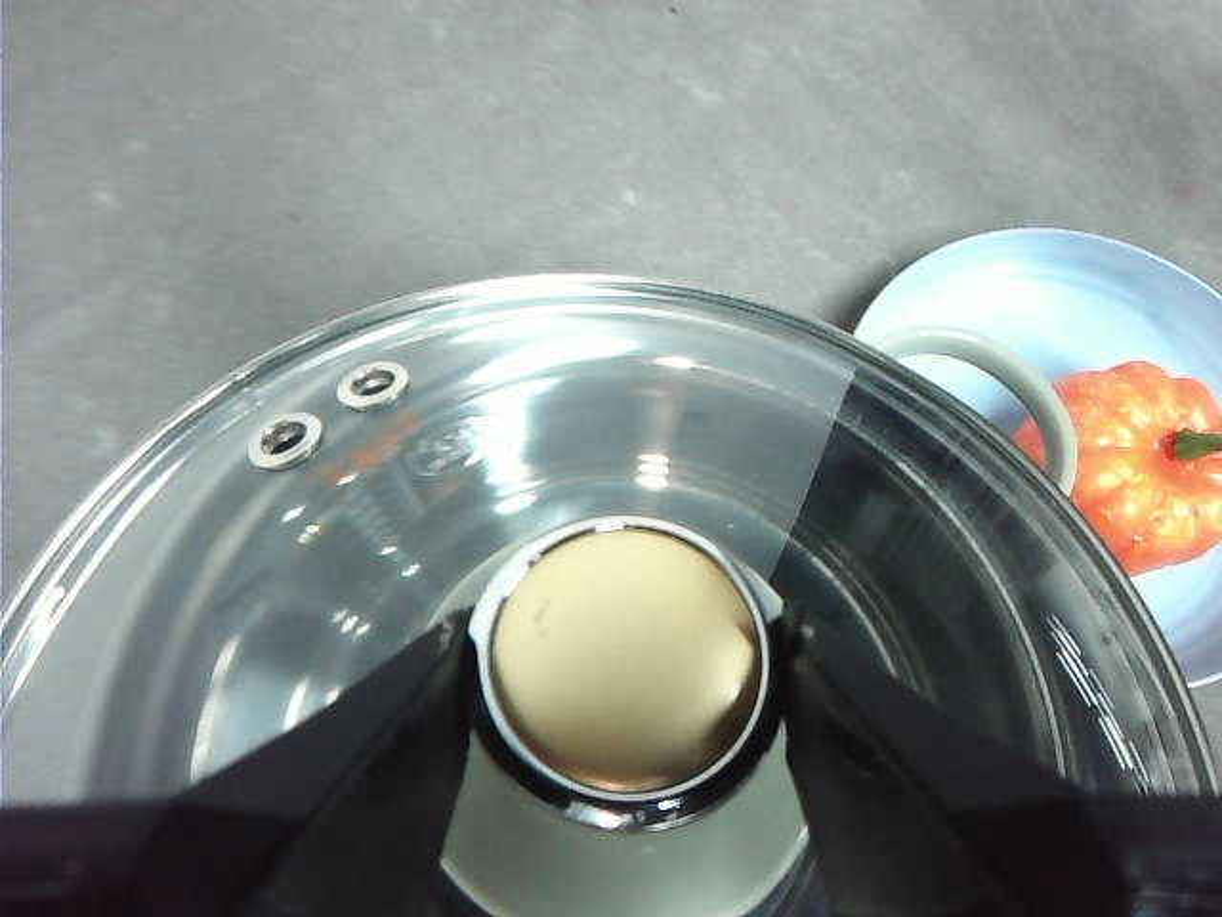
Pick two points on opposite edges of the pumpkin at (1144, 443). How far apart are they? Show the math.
Real size ≈ 7.9 cm
Edge pixels: (1132, 361), (1163, 565)
Size in pixels = √((1163 - 1132)² + (565 - 361)²) = 206 px
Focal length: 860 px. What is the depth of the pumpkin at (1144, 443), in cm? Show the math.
Distance from the camera = focal length × real size / size in pixels = 860 × 7.9 / 206 = 33.0 cm
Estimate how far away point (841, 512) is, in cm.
21.9
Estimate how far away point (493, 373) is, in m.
0.222
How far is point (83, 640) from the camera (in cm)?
18.1
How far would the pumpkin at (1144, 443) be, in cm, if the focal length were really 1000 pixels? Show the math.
Distance from the camera = focal length × real size / size in pixels = 1000 × 7.9 / 206 = 38.3 cm
